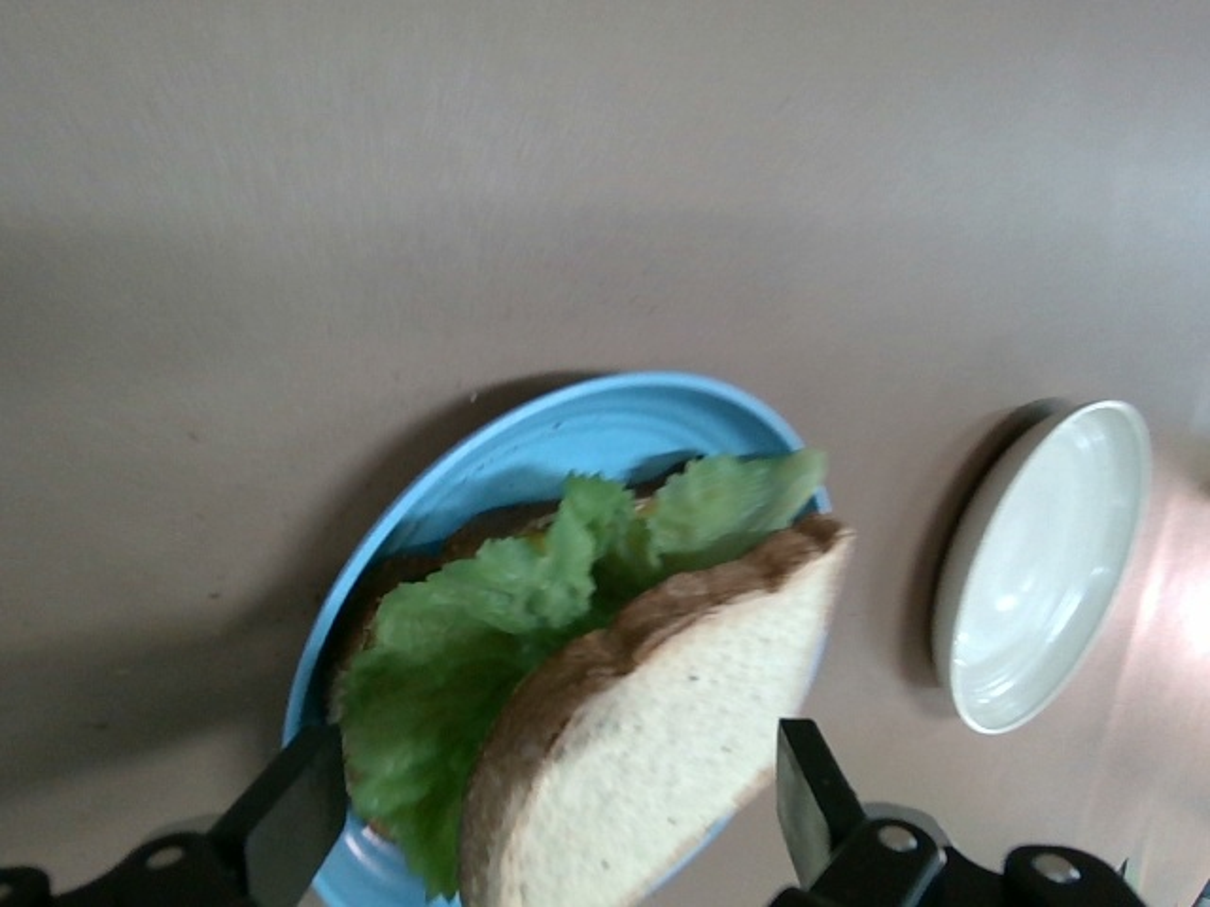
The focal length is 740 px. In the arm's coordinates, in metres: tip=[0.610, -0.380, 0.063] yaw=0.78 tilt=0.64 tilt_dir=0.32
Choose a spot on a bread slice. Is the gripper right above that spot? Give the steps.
Bread slice: pixel (639, 735)
Where the gripper would land: (564, 738)
Offset right in the picture ≈ 0.018 m
Offset up in the picture ≈ -0.005 m
Picture right, in the arm's axes = (cos(yaw), sin(yaw)) = (cos(0.78), sin(0.78)) = (0.711, 0.703)
Picture up, in the arm's axes = (-sin(yaw), cos(yaw)) = (-0.703, 0.711)
Move = offset right × picture right + offset up × picture up = 0.018 × (0.711, 0.703) + (-0.005) × (-0.703, 0.711) = (0.016, 0.009) m
New position = tip + move = (0.610, -0.380) + (0.016, 0.009) = (0.626, -0.371) m
Length of the move = √(0.016² + 0.009²) = 0.018 m
Lined up (within 0.02 m)? 0.018 < 0.02, so yes
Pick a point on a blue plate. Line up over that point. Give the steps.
Blue plate: pixel (619, 426)
Where the gripper would land: (564, 738)
Offset right in the picture ≈ 0.058 m
Offset up in the picture ≈ 0.047 m
Picture right, in the arm's axes = (cos(yaw), sin(yaw)) = (cos(0.78), sin(0.78)) = (0.711, 0.703)
Picture up, in the arm's axes = (-sin(yaw), cos(yaw)) = (-0.703, 0.711)
Move = offset right × picture right + offset up × picture up = 0.058 × (0.711, 0.703) + 0.047 × (-0.703, 0.711) = (0.008, 0.074) m
New position = tip + move = (0.610, -0.380) + (0.008, 0.074) = (0.618, -0.306) m
Length of the move = √(0.008² + 0.074²) = 0.074 m
Lined up before the move (within 0.02 m)? 0.074 ≥ 0.02, so no
